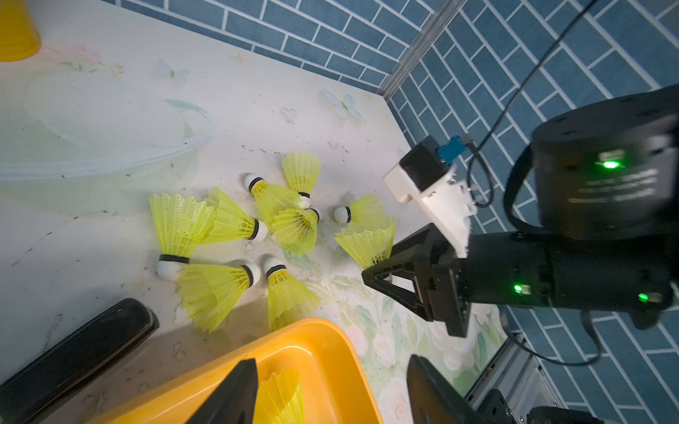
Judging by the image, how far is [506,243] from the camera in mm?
176

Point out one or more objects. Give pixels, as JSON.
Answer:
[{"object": "held shuttlecock", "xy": [367, 240]}]

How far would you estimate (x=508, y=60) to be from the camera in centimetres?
50.9

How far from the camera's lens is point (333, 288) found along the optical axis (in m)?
0.348

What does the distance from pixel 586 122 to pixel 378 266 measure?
169 millimetres

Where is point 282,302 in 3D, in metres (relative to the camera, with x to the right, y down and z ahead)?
(-0.052, 0.076, 0.253)

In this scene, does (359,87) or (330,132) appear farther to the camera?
(359,87)

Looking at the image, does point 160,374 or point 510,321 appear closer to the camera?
point 160,374

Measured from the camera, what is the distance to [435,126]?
2.143 feet

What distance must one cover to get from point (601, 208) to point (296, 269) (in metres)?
0.287

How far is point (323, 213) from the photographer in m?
0.399

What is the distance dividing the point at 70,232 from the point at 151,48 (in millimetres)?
295

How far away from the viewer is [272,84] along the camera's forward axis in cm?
47.8

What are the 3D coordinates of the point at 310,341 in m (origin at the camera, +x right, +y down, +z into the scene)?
(-0.025, 0.126, 0.279)

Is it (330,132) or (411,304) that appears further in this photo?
(330,132)

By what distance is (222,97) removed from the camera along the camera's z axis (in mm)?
392

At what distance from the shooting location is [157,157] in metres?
0.294

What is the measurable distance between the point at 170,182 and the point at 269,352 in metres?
0.223
